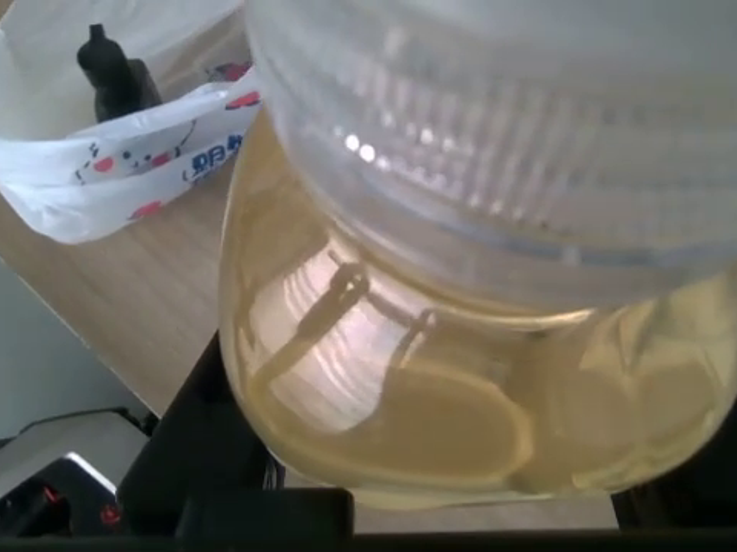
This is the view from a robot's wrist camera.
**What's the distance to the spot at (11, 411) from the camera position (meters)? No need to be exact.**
1.03 metres

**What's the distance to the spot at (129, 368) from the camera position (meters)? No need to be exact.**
0.39 metres

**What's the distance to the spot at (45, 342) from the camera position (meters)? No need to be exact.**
1.09 metres

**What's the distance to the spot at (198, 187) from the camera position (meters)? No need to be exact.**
0.46 metres

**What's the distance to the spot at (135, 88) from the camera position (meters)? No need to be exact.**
0.40 metres

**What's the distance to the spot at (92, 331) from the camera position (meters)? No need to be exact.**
0.40 metres

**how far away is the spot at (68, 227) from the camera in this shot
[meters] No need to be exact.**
0.40 metres

